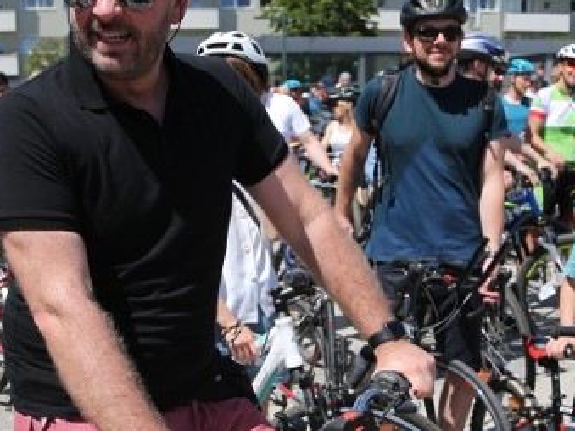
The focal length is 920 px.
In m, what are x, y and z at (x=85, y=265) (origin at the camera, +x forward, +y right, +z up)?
(1.90, -0.42, -0.10)

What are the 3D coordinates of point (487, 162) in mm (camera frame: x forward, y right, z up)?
(4516, 977, 256)

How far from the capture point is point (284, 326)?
4.17 metres

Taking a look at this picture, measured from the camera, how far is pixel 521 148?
339 inches

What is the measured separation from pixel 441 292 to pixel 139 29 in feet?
8.63

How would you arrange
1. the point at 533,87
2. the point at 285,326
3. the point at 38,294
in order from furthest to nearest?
the point at 533,87 → the point at 285,326 → the point at 38,294

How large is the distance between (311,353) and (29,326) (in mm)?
3409

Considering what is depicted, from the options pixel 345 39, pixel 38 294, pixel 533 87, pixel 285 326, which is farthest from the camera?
pixel 345 39

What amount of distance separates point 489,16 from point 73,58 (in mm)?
78550

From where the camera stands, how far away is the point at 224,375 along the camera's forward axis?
237cm

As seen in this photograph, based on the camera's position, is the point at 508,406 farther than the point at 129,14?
Yes

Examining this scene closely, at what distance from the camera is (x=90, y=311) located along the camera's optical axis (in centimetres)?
182

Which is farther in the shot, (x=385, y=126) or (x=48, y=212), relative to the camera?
(x=385, y=126)

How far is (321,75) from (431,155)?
2336 inches

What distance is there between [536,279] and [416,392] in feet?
20.6

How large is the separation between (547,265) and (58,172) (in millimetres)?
6870

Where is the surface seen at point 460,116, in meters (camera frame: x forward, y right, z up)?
(4.42, 0.82, 0.47)

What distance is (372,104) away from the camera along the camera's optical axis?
4.57 m

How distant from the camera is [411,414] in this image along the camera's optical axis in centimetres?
351

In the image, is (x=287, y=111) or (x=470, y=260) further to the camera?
(x=287, y=111)

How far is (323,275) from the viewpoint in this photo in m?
2.38

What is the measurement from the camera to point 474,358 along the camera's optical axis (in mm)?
4419

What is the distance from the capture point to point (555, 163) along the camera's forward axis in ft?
28.3
